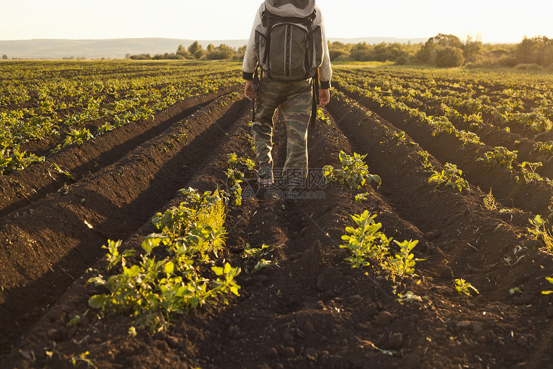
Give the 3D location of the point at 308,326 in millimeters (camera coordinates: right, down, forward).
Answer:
(224, 997, 2387)

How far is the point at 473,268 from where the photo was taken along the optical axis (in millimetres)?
3326

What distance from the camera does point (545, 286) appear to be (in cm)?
268

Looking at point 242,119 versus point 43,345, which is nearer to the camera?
point 43,345

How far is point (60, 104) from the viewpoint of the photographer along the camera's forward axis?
1080 cm

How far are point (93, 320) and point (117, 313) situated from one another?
0.49ft

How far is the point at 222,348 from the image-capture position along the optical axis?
2.32 metres

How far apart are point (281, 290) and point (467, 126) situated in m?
8.58

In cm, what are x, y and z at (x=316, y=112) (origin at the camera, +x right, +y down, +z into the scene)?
(55, -101, 473)

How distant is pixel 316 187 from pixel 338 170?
1.40 ft

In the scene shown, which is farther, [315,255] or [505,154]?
[505,154]

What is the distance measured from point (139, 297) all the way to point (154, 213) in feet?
9.03

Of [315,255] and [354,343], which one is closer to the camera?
[354,343]

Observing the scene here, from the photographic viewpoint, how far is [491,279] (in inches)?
122

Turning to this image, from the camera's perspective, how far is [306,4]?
12.9 ft

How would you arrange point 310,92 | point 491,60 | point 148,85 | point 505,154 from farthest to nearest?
1. point 491,60
2. point 148,85
3. point 505,154
4. point 310,92

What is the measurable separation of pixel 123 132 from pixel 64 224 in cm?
473

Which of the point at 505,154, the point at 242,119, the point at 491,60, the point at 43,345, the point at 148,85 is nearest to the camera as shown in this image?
the point at 43,345

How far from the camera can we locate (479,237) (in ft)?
12.1

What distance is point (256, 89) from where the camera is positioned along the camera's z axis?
14.5ft

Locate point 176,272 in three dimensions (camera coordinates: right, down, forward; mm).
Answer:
(-835, 731, 2830)

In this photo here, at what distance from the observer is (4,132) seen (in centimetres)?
629

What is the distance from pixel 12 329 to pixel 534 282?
4078mm
